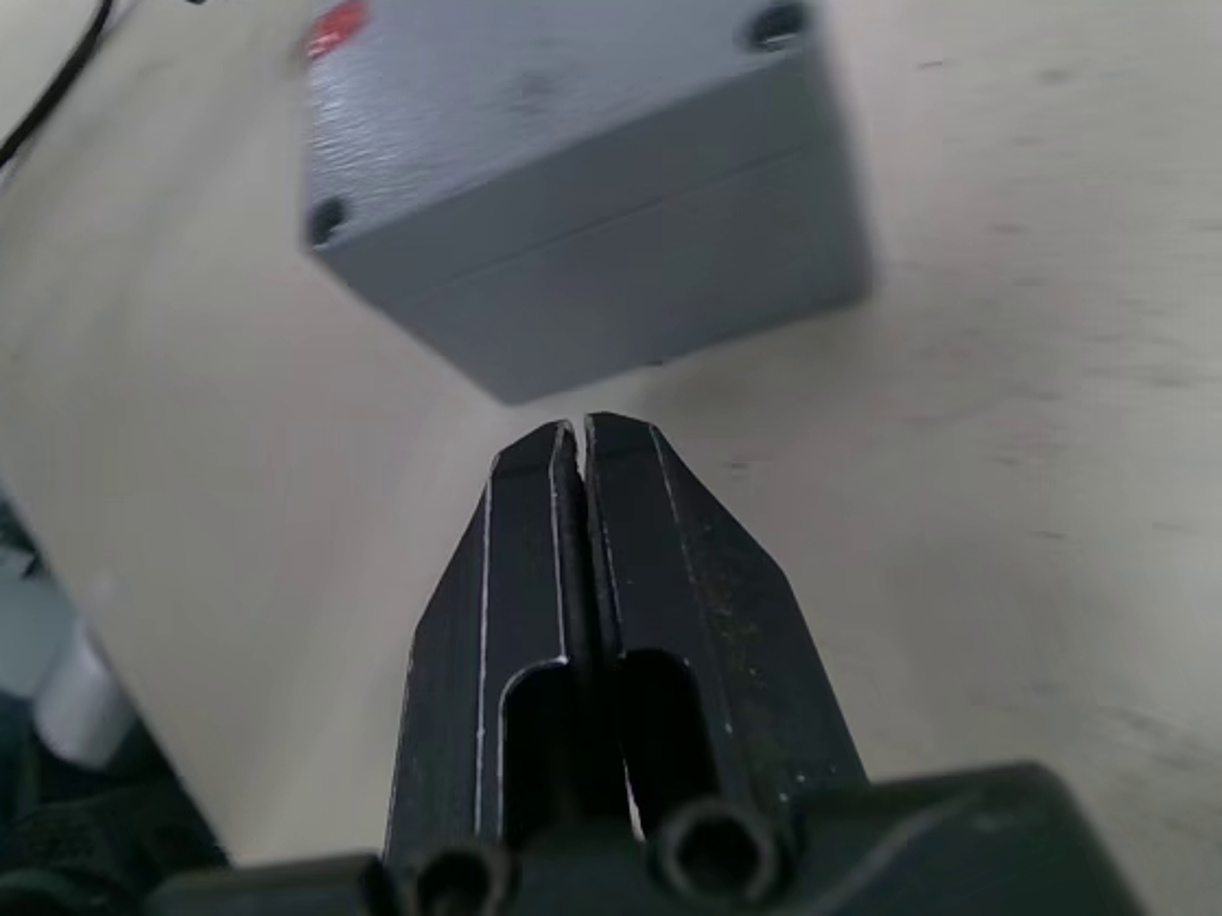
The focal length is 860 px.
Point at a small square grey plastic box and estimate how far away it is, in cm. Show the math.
Pixel: (582, 173)
Opposite edges: (309, 168), (821, 54)
Size in the image = sqrt((821 - 309)^2 + (168 - 54)^2) = 525 px
Physical size: about 6.4 cm
Distance = focal length * physical size / size in the image = 860 * 6.4 / 525 = 10.5 cm
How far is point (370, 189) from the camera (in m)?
0.105
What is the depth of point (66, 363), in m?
0.209
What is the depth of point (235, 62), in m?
0.231
